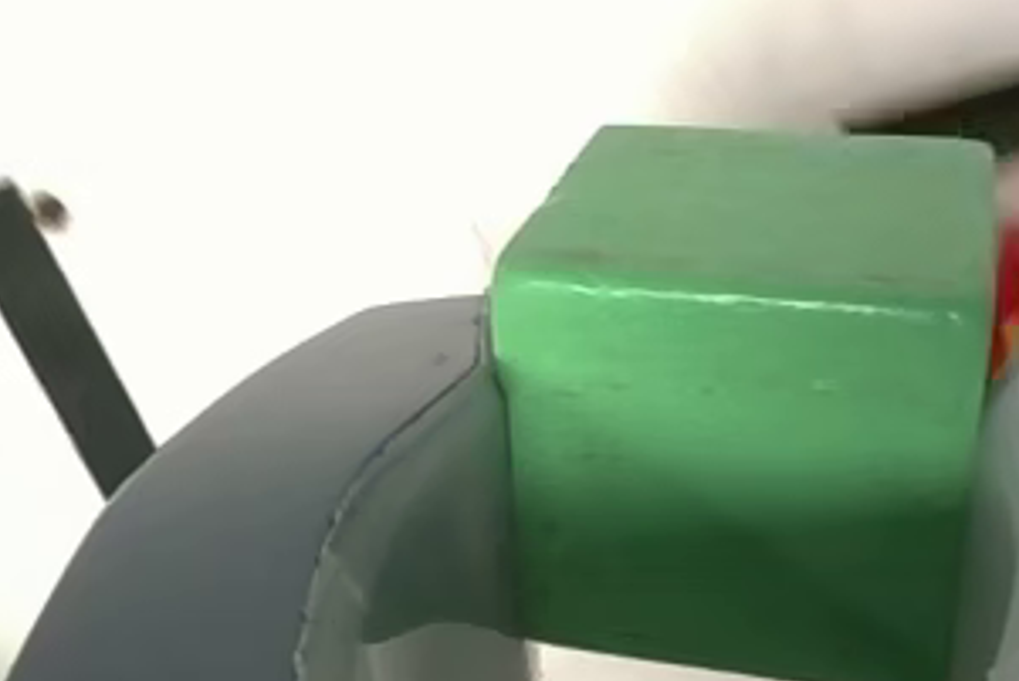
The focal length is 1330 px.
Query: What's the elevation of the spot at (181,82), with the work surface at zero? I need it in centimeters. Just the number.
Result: 0.0
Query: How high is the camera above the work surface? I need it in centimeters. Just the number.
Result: 26.5
